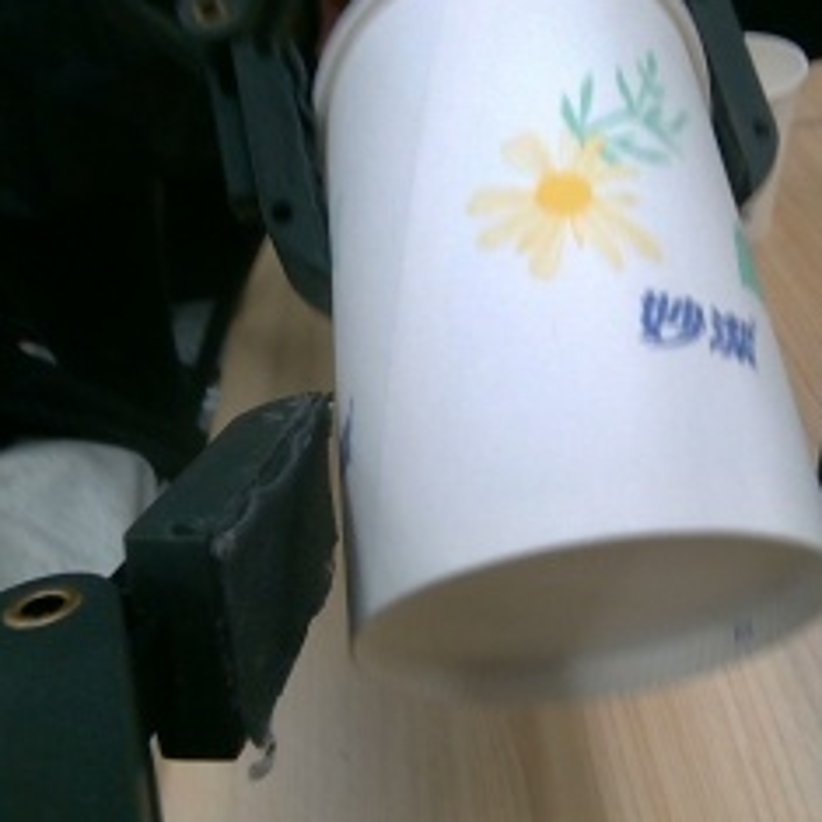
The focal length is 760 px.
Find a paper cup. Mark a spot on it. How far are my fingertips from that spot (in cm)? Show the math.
Where the fingertips would meet: pixel (572, 446), depth ~ 11.2 cm
Paper cup: pixel (589, 533), depth ~ 7.8 cm
Ahead = object depth - fingertip depth = 7.8 - 11.2 = -3.4 cm
Right of the fingertips ~ -0.1 cm
Down from the fingertips ~ 0.7 cm
Distance = sqrt(ahead**2 + right**2 + down**2) = sqrt((-3.4)**2 + (-0.1)**2 + 0.7**2) = 3.5 cm
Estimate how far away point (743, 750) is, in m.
0.215
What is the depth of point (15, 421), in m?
0.312
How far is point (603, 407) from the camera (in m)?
0.083
